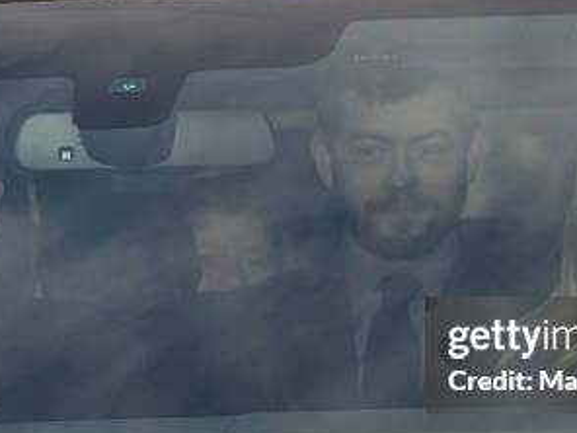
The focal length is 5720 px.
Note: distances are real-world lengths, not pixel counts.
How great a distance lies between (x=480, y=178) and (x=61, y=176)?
0.57 m

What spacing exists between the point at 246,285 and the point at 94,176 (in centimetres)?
49

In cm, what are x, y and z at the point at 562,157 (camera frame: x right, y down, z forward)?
(34, -7, 703)

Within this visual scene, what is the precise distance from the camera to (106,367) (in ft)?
22.2

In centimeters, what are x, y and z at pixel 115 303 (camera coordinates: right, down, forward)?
(-21, 10, 688)

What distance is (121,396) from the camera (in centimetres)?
670

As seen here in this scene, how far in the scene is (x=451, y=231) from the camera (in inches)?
277

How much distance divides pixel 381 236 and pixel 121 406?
0.47 m

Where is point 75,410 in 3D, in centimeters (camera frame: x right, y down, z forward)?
(-25, 23, 670)

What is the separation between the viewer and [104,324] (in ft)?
22.5

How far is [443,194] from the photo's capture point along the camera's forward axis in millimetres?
7101

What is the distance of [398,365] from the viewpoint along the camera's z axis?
674 cm

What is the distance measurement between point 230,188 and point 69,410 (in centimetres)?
53

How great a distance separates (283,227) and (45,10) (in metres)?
0.63

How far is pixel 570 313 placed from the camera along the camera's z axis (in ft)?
22.1

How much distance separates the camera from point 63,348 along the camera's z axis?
684cm

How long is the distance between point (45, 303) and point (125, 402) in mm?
274

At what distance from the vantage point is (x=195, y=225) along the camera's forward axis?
7.02 metres
